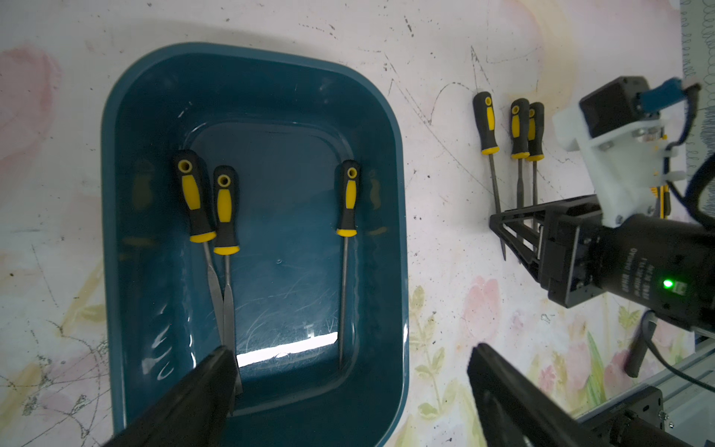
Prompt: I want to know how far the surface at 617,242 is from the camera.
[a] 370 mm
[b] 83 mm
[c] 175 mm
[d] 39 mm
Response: [c] 175 mm

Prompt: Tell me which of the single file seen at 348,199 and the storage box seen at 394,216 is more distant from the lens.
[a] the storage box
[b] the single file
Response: [b] the single file

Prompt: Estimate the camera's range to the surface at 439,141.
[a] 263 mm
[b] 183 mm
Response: [a] 263 mm

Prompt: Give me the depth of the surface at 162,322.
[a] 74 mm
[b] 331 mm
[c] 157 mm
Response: [c] 157 mm

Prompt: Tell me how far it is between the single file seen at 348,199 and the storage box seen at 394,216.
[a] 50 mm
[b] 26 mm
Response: [a] 50 mm

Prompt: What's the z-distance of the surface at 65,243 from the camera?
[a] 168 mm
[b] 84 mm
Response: [a] 168 mm

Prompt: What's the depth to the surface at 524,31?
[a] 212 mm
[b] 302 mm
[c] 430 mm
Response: [b] 302 mm

